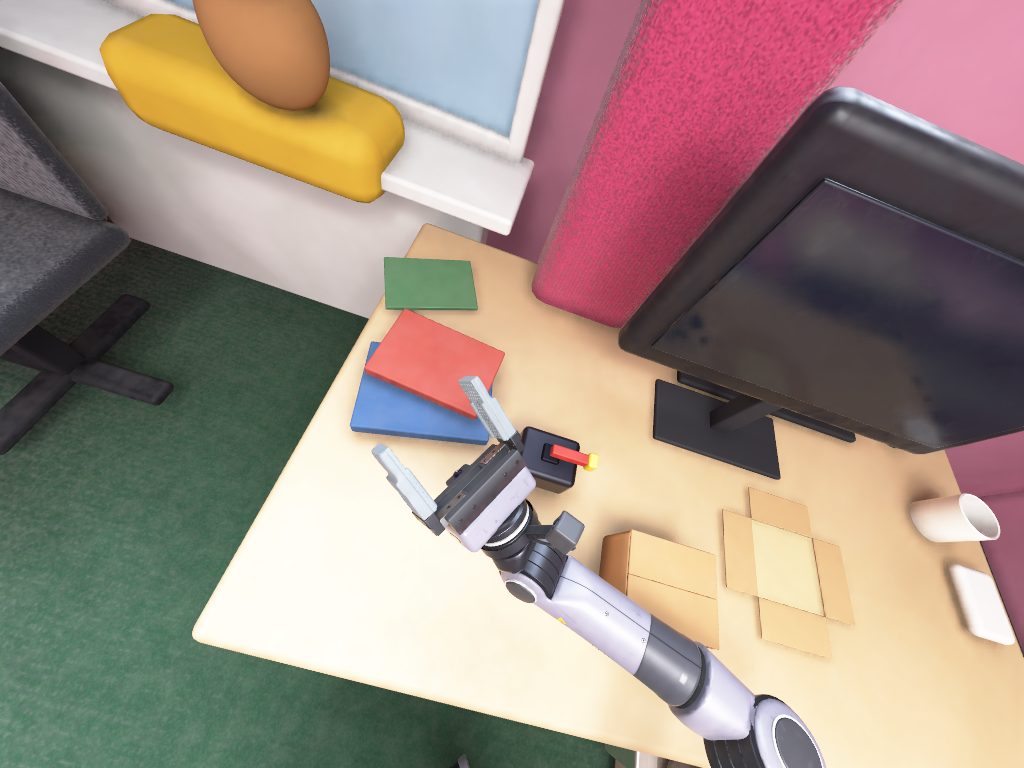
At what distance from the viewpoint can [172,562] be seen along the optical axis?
104.8 cm

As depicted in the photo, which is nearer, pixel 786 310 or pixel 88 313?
pixel 786 310

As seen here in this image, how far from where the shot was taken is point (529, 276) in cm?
84.2

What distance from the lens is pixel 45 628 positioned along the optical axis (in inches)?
36.71

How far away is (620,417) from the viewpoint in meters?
0.727

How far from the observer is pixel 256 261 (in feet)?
3.962

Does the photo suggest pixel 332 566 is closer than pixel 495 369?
Yes

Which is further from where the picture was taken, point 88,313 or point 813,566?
point 88,313

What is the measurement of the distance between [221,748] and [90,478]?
2.736 ft

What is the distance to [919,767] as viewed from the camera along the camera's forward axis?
0.565 metres

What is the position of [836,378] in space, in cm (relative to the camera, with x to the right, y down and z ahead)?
(46.7, -0.8, 53.2)

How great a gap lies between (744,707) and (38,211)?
1556 mm

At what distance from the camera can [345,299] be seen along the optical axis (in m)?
1.269

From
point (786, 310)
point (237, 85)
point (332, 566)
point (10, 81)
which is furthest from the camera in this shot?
point (10, 81)

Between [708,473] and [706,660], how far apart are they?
0.391 meters

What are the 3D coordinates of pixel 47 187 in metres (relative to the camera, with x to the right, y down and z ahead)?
(-0.991, -0.419, 0.788)

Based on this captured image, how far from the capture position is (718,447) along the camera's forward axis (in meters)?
0.734

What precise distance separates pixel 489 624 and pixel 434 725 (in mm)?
810

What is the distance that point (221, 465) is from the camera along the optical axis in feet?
3.887

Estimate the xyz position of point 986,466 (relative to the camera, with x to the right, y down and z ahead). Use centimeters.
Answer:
(208.5, 36.2, 162.3)

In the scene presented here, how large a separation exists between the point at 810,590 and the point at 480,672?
590 mm

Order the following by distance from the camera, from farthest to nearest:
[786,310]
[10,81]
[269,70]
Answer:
[10,81]
[269,70]
[786,310]

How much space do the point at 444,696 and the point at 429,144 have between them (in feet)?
3.206
